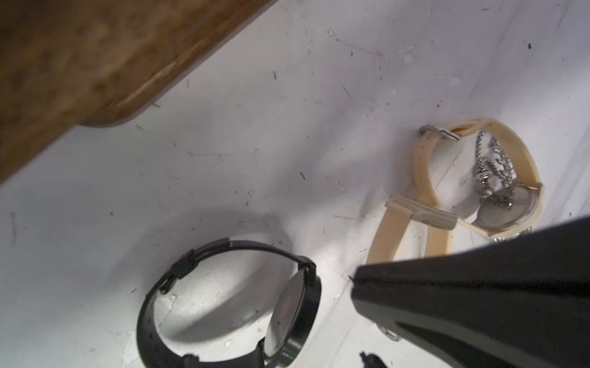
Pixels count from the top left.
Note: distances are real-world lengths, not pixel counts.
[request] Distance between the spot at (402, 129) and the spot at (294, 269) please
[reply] about 9.4 cm
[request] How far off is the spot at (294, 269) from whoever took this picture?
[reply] about 15.4 cm
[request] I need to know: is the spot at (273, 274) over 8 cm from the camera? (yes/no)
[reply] yes
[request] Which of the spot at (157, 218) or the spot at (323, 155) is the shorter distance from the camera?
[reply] the spot at (157, 218)
